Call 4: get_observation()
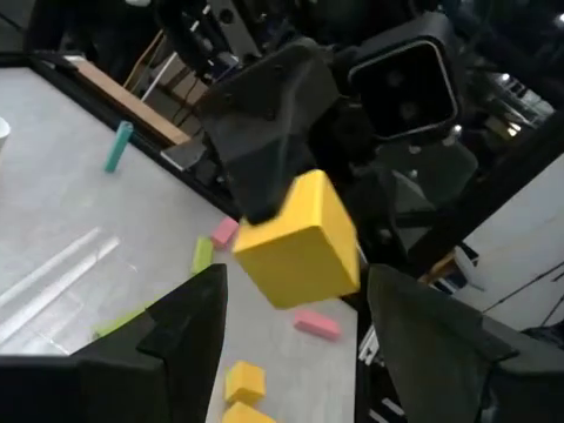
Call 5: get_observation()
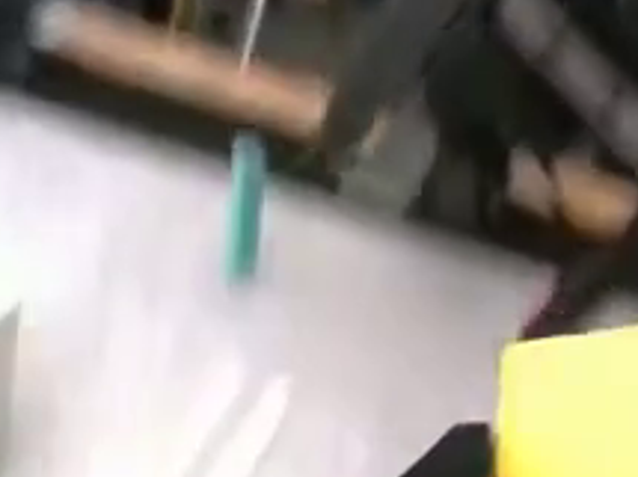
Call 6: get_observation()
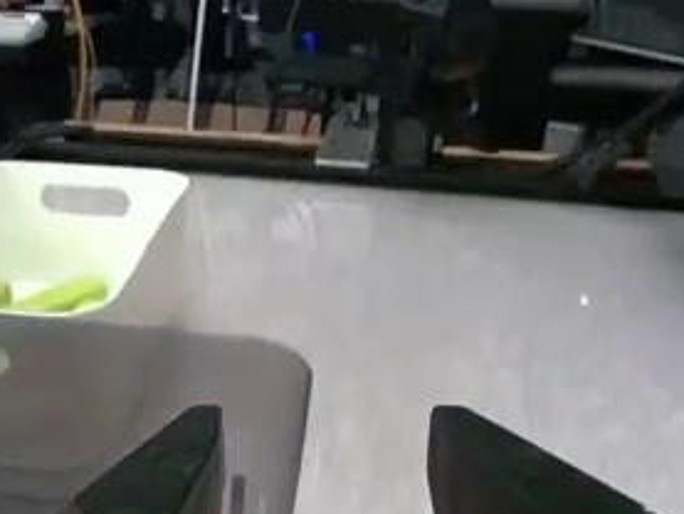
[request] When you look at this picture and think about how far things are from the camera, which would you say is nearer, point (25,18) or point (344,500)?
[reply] Point (344,500)
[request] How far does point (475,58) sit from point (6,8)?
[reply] 78.6 in
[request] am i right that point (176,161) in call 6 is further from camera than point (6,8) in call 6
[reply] No
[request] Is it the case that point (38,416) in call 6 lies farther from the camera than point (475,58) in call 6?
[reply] No
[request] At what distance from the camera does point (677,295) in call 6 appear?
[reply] 22.3 in
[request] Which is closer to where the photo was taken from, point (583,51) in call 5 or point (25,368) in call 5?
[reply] Point (583,51) in call 5
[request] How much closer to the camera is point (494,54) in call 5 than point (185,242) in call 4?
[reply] 11.5 in
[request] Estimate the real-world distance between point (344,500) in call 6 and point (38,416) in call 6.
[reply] 5.3 in
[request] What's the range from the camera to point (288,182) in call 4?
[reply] 5.0 in
